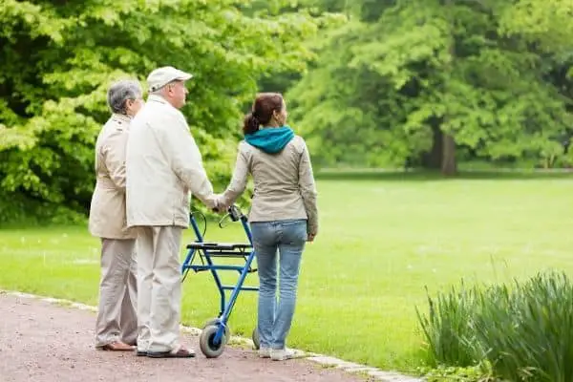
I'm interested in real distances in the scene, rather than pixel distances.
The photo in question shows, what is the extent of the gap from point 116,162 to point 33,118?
74.3ft

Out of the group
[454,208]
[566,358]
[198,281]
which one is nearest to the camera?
[566,358]

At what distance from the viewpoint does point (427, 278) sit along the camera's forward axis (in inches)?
1047

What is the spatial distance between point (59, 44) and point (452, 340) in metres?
26.1

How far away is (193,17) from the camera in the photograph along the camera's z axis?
1670 inches

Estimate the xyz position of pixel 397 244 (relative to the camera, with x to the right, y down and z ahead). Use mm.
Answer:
(1744, 846, 35621)

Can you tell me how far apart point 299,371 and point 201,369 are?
2.06ft

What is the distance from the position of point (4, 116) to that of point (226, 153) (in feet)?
13.7

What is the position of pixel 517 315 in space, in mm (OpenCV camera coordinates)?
(1279, 691, 12606)

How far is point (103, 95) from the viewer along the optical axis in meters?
38.0

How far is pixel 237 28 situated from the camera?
42.8 metres

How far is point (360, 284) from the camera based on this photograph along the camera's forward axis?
2528cm

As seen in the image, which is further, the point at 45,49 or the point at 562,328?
the point at 45,49

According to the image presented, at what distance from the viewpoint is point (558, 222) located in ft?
150

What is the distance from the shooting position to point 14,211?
41.5m

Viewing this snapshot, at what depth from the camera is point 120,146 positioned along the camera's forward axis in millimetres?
16247

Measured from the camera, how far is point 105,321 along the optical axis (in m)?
16.2

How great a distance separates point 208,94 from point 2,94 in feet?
13.1

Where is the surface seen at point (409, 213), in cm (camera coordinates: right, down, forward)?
(281, 51, 5212)

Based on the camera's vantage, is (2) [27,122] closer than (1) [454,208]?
Yes

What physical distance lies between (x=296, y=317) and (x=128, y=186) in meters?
3.93

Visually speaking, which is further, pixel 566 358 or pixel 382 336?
pixel 382 336

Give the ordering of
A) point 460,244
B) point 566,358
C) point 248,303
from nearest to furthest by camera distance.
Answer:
point 566,358 < point 248,303 < point 460,244
